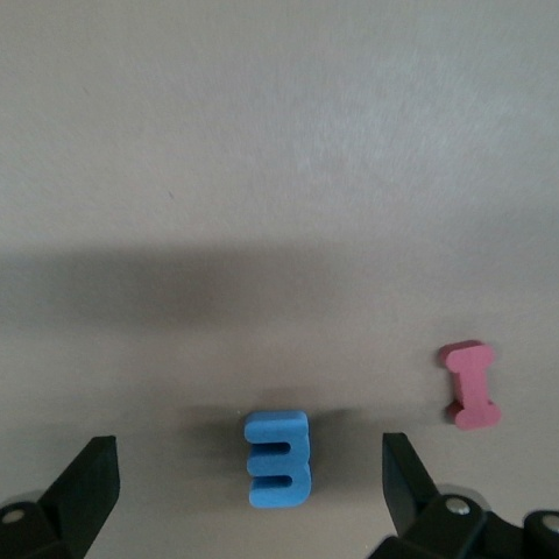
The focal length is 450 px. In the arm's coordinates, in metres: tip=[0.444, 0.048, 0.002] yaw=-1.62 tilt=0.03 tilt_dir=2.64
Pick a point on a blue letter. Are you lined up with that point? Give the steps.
Blue letter: pixel (280, 458)
Going straight down, the gripper lands at: (250, 443)
Gap right in the picture ≈ 0.010 m
Gap up in the picture ≈ -0.006 m
Picture right, in the arm's axes = (cos(yaw), sin(yaw)) = (cos(-1.62), sin(-1.62)) = (-0.049, -0.999)
Picture up, in the arm's axes = (-sin(yaw), cos(yaw)) = (0.999, -0.049)
Move = gap right · picture right + gap up · picture up = 0.010 · (-0.049, -0.999) + (-0.006) · (0.999, -0.049) = (-0.006, -0.010) m
New position = tip + move = (0.444, 0.048) + (-0.006, -0.010) = (0.438, 0.038) m
Length of the move = √((-0.006)² + (-0.010)²) = 0.012 m
Lined up (within 0.02 m)? 0.012 < 0.02, so yes
